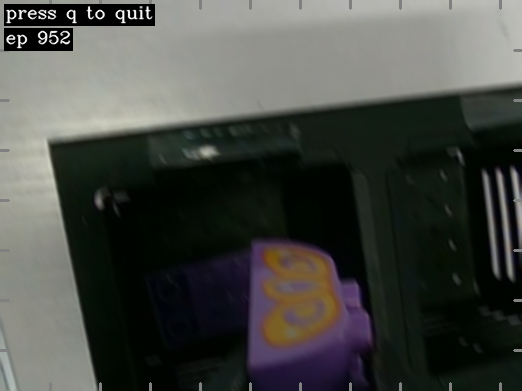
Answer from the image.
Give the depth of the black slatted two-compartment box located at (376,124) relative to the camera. Roughly 8.5 inches.
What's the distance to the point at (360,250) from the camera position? 8.5 inches from the camera.
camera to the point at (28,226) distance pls 12.8 inches from the camera.
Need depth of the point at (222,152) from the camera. Close to 8.1 inches.
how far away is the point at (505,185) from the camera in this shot Roughly 11.6 inches.
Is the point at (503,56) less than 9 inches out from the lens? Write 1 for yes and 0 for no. 0
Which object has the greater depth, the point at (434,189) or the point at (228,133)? The point at (434,189) is more distant.
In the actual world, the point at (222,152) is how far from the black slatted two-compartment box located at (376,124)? 1.9 inches
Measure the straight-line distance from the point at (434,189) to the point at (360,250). My estimate is 5.0 inches.
